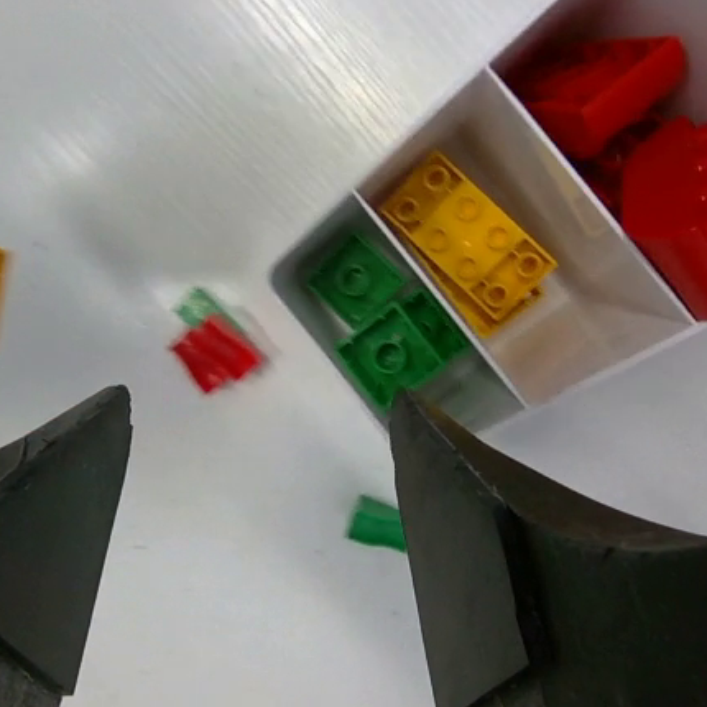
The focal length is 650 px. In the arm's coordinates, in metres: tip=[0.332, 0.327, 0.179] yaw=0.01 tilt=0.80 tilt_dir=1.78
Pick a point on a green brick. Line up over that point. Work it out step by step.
Green brick: pixel (354, 280)
Going straight down, the gripper lands at: (327, 342)
Offset right in the image ≈ 0.006 m
Offset up in the image ≈ 0.023 m
Image right, in the arm's axes = (cos(yaw), sin(yaw)) = (cos(0.01), sin(0.01)) = (1.000, 0.010)
Image up, in the arm's axes = (-sin(yaw), cos(yaw)) = (-0.010, 1.000)
Move = offset right * image right + offset up * image up = 0.006 * (1.000, 0.010) + 0.023 * (-0.010, 1.000) = (0.006, 0.023) m
New position = tip + move = (0.332, 0.327) + (0.006, 0.023) = (0.338, 0.350) m
Distance to move = sqrt(0.006^2 + 0.023^2) = 0.024 m
Already lined up (within 0.02 m)? 0.024 >= 0.02, so no
